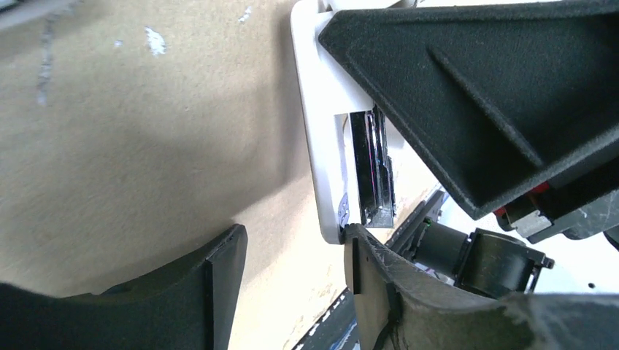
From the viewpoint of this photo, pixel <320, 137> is 126 mm away.
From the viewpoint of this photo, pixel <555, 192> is 95 mm away.
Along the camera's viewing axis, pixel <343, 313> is 310 mm out.
